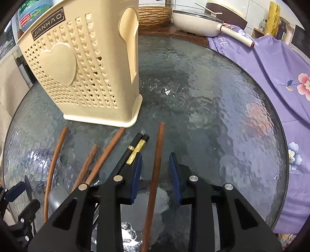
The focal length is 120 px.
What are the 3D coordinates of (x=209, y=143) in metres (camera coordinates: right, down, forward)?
(0.070, 0.023, 0.143)

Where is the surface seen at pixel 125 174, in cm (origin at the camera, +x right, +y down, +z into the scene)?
(-2.3, 3.9, 8.5)

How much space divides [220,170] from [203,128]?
0.204 ft

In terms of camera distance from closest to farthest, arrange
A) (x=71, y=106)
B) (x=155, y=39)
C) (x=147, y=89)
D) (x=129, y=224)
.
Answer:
(x=129, y=224)
(x=71, y=106)
(x=147, y=89)
(x=155, y=39)

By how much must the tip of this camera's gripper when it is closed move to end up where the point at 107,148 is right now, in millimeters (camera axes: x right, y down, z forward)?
(-57, -9, 0)

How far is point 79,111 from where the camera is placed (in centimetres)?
14.1

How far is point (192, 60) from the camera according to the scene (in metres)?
0.271

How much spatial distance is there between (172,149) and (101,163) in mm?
86

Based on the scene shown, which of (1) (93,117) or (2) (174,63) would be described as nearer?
(1) (93,117)

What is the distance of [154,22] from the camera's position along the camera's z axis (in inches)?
18.49

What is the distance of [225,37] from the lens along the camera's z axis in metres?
0.394

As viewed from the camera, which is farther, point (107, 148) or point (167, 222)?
point (107, 148)

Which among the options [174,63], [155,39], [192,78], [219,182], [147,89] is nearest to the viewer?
[219,182]

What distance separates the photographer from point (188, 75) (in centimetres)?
22.6

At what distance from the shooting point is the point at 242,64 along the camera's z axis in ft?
1.278

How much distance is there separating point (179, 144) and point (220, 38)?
0.616m

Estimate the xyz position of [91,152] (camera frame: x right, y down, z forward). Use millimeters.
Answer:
(-78, 33, 127)

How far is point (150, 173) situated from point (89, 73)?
0.384 feet

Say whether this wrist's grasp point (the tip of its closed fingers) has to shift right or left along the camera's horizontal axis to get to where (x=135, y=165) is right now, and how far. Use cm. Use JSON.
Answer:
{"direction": "left", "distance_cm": 1.8}

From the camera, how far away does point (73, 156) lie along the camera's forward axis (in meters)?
0.128

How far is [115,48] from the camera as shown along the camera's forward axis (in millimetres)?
69

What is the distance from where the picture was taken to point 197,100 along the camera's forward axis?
0.184 meters

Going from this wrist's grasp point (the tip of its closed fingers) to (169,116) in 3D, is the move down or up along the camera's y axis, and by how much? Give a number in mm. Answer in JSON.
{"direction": "up", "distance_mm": 48}

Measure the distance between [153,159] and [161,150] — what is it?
15 millimetres

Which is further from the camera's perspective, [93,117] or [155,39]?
[155,39]

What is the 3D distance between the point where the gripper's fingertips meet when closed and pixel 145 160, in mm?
12

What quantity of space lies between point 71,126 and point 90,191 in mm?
132
